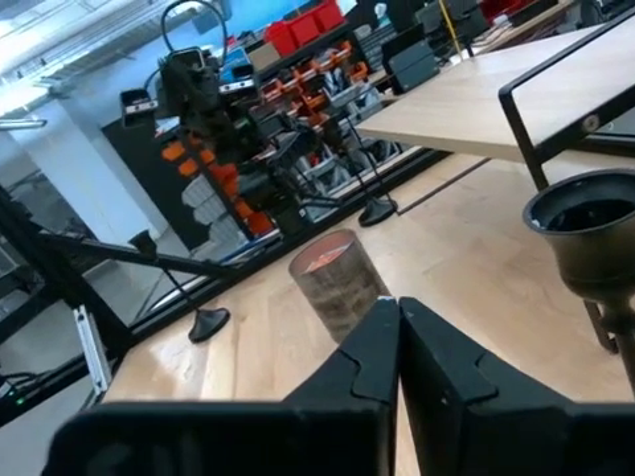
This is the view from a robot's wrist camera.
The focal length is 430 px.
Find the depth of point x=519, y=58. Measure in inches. 16.5 inches
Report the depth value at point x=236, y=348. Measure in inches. 21.8 inches
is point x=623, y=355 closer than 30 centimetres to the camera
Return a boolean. true
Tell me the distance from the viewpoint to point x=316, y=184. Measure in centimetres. 236.8 centimetres
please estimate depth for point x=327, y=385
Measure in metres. 0.062 metres
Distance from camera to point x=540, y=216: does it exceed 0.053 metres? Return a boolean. true
